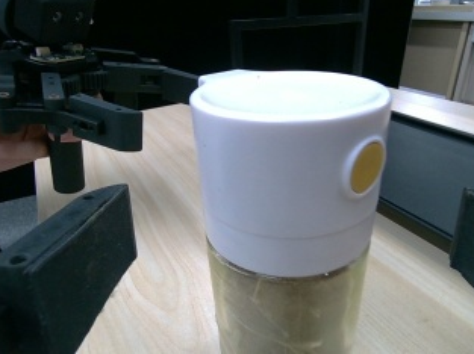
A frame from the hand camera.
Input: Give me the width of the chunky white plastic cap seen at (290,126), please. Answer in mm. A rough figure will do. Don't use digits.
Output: fifty-three millimetres
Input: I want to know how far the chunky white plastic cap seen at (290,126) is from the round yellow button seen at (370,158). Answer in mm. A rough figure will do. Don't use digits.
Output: twenty-six millimetres
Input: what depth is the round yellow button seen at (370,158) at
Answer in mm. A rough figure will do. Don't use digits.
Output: ninety-one millimetres
